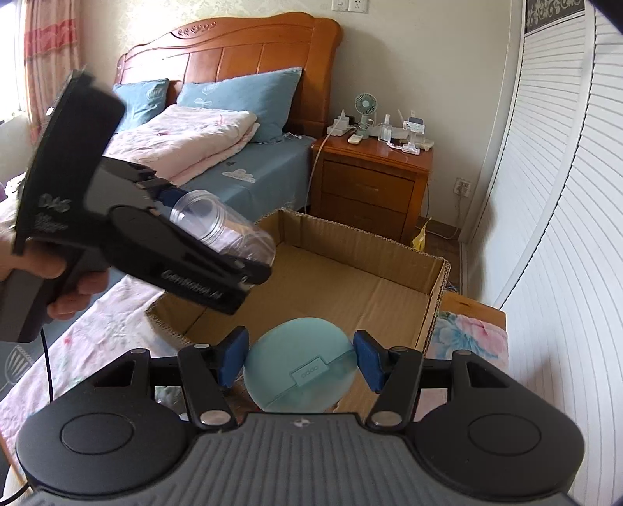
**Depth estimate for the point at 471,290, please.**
Approximately 107.8 cm

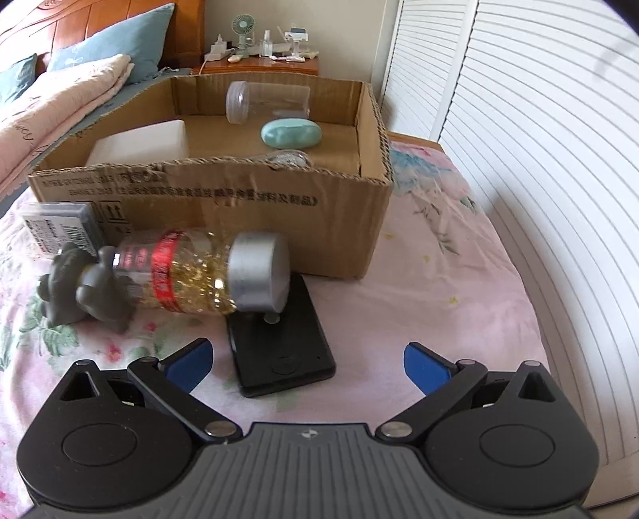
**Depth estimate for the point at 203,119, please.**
Approximately 31.7 cm

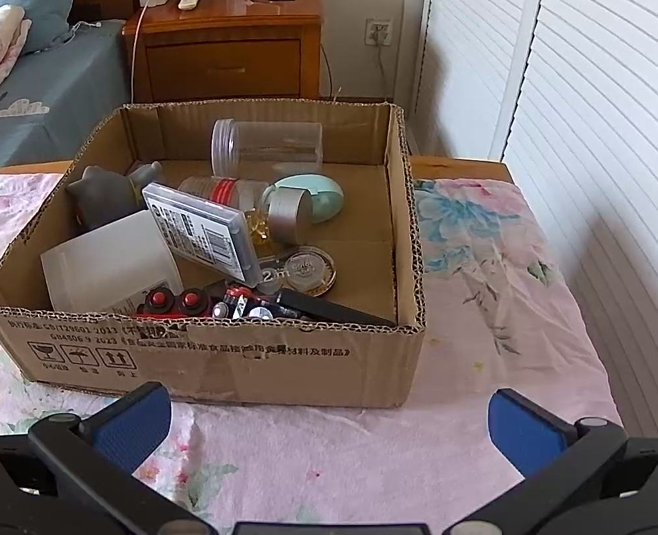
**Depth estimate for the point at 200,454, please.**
Approximately 25.7 cm

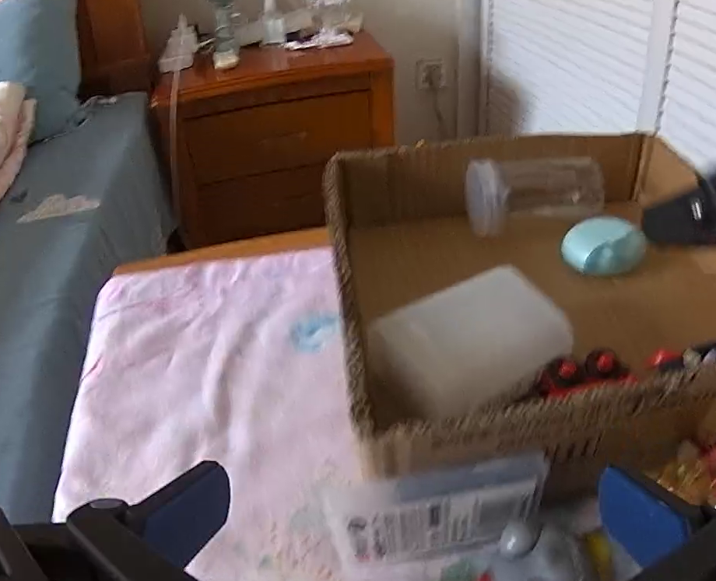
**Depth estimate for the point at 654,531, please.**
Approximately 9.2 cm

